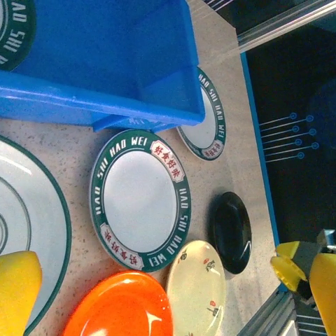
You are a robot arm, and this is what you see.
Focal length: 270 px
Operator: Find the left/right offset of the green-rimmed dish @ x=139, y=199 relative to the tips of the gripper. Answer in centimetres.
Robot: 4.6 centimetres left
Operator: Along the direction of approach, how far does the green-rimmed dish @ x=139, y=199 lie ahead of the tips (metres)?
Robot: 0.229 metres
